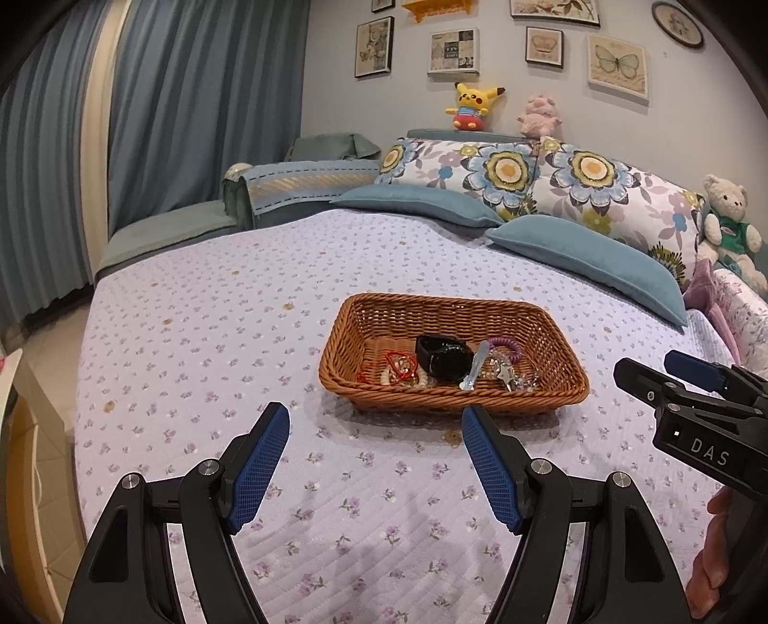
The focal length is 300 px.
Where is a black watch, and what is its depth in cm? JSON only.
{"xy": [444, 357], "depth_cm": 31.4}
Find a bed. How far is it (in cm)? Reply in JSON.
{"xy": [191, 336], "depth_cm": 39.5}
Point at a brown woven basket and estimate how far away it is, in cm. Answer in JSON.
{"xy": [552, 330], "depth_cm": 34.2}
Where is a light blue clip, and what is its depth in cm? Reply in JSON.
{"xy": [473, 369], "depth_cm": 32.9}
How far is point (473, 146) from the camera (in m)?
0.961
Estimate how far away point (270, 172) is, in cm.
99.4
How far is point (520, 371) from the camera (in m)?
0.350
